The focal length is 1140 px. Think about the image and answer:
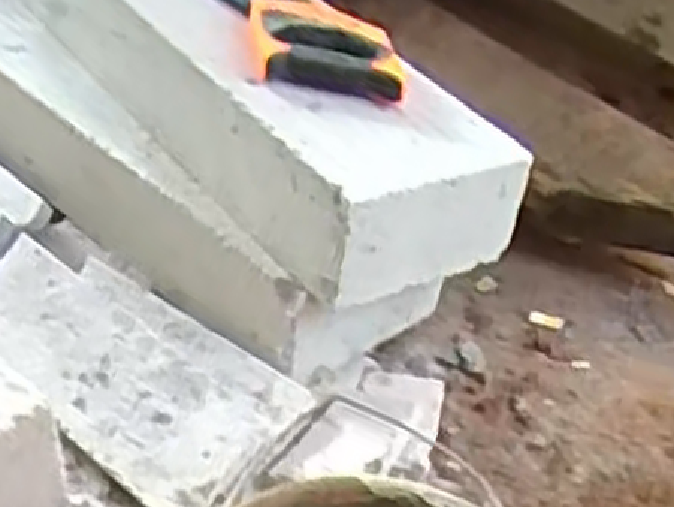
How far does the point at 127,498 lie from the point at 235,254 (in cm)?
19.5

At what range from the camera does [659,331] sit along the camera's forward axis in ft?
3.313

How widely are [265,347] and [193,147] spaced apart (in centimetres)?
17.6

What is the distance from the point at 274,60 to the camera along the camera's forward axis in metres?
0.869

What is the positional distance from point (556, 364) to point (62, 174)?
0.465 meters

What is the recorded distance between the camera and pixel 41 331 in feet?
2.978

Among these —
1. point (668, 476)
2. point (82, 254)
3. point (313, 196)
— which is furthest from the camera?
point (82, 254)

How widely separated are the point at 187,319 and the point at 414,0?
414 mm

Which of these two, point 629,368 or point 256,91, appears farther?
point 629,368

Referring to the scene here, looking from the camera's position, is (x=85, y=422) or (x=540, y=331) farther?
(x=540, y=331)

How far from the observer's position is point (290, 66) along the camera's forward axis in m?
0.889

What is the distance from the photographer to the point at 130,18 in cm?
96.9

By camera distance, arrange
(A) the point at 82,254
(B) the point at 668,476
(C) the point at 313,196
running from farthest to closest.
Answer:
(A) the point at 82,254 > (B) the point at 668,476 > (C) the point at 313,196

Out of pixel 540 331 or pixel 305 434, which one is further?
pixel 540 331

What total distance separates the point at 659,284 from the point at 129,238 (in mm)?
484

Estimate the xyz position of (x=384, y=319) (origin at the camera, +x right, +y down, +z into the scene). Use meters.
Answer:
(0.040, 0.054, 0.946)

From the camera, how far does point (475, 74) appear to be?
43.61 inches

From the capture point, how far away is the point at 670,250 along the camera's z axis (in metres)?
0.984

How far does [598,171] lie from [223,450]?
1.382 ft

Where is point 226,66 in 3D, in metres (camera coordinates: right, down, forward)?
(-0.086, -0.146, 0.888)

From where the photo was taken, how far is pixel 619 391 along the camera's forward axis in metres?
0.946

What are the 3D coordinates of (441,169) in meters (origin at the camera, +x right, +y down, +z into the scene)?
(0.076, -0.060, 0.819)

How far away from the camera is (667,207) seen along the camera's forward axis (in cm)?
98.6
